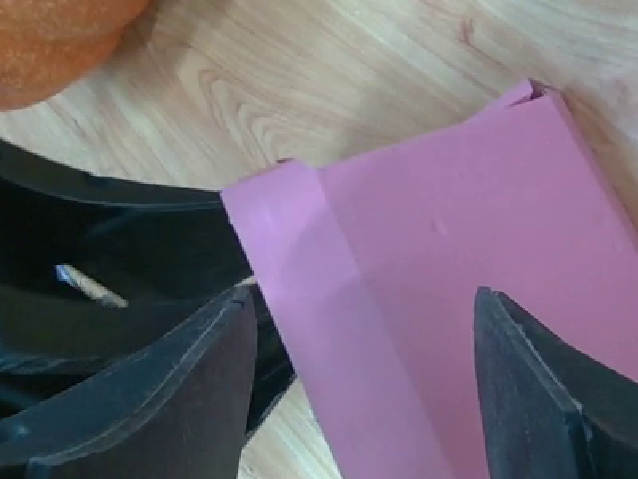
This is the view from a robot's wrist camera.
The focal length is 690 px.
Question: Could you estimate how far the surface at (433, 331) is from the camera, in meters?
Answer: I'd estimate 0.169 m.

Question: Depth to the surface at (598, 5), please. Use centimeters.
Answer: 21.2 cm.

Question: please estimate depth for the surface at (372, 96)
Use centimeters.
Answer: It's about 27.4 cm away.

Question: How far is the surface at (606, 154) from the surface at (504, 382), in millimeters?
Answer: My estimate is 134 mm.

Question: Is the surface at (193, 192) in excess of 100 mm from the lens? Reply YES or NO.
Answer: YES

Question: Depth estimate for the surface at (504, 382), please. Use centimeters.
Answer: Looks like 10.9 cm.

